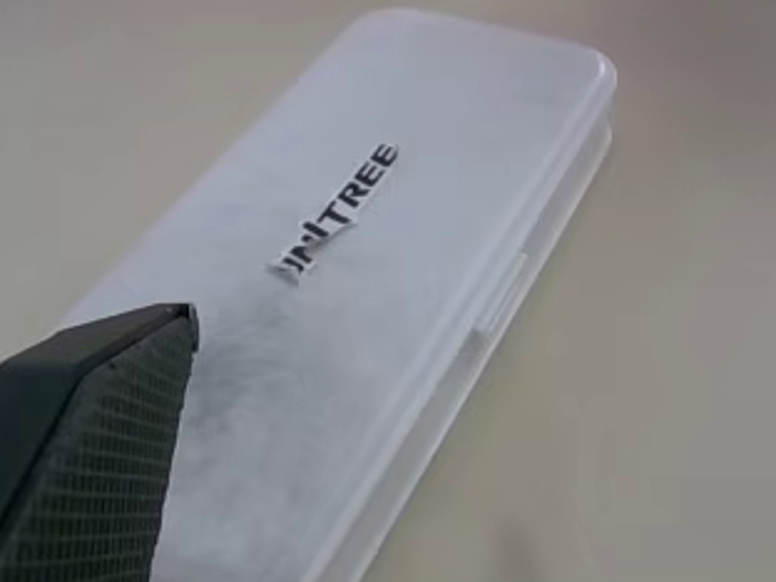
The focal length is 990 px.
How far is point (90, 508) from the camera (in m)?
0.072
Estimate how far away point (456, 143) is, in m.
0.217
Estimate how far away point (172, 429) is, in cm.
9.5
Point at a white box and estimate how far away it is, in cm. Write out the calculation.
Pixel: (453, 138)
Edges: (159, 224), (463, 399)
Apparent span = √((463 − 159)² + (399 − 224)²) = 351 px
Physical span ≈ 7.3 cm
Distance from the camera = focal length × physical span / apparent span = 990 × 7.3 / 351 = 20.6 cm
